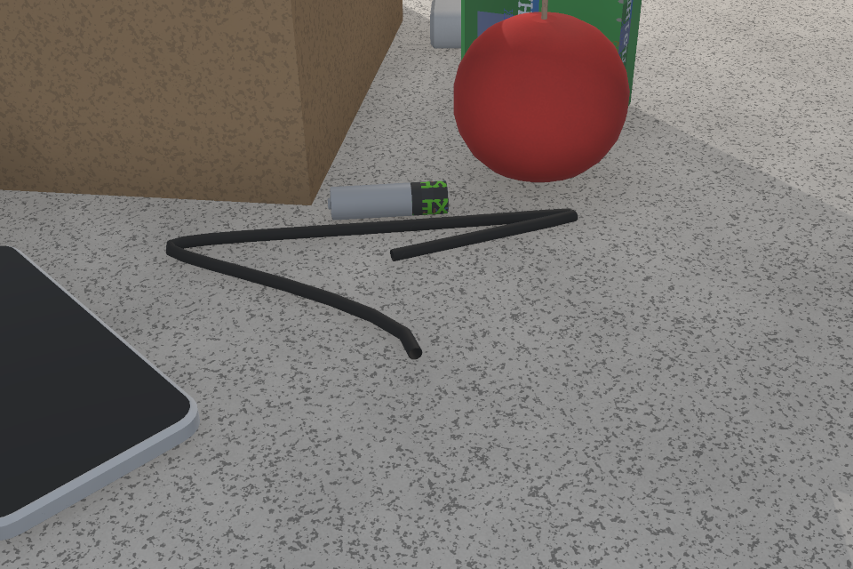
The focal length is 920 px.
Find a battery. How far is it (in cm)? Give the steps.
Pixel: (388, 200)
Endpoints: (328, 203), (448, 197)
Size in the image = sqrt((448 - 328)^2 + (203 - 197)^2) = 120 px
Actual size ≈ 5.1 cm
Depth = focal length * actual size / size in the image = 920 * 5.1 / 120 = 39.1 cm
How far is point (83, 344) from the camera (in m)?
0.31
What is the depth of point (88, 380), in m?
0.30
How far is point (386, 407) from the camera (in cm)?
29.7
